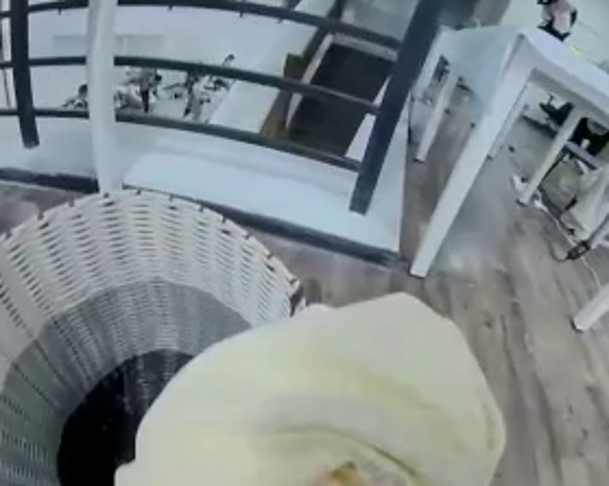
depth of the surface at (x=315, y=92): 36.4 in.
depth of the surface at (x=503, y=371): 28.4 in.
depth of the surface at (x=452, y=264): 42.8 in.
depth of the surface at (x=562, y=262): 52.0 in.
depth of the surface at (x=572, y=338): 34.3 in.
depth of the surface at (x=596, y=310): 33.4 in.
